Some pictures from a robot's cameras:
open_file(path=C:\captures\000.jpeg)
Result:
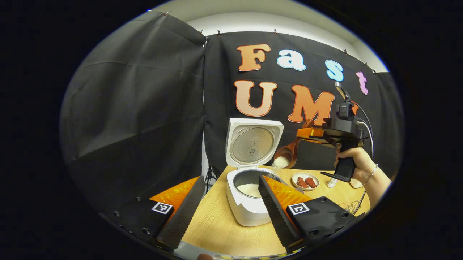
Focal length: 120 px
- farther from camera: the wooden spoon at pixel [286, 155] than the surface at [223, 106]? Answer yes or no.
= No.
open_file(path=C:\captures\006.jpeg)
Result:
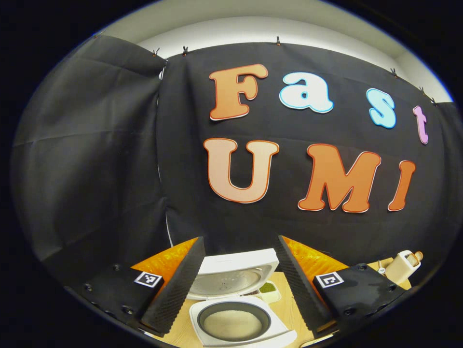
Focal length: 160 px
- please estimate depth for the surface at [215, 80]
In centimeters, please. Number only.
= 53.3
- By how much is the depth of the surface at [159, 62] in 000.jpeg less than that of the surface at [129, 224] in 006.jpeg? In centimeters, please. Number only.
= 11.3
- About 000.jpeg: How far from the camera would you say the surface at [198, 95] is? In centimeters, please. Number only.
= 81.1
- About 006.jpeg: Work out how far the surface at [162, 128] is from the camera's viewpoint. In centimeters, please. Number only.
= 62.2
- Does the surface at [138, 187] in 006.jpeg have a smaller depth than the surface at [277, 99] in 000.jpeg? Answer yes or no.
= Yes.
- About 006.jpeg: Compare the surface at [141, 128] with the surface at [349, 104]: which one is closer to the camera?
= surface at [349, 104]
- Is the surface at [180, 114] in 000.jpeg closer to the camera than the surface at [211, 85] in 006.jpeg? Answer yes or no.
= No.
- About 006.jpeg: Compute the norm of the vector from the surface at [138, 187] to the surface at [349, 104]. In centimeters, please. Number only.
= 97.2
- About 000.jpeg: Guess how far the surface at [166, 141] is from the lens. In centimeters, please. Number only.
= 60.9
